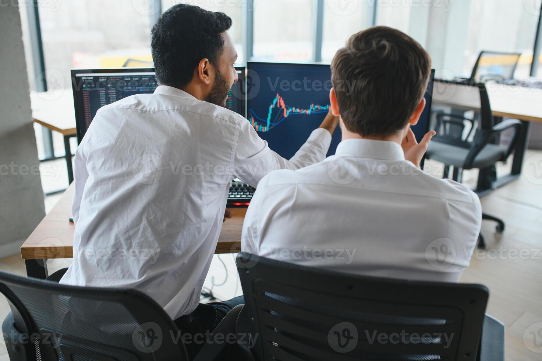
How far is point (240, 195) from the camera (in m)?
1.70
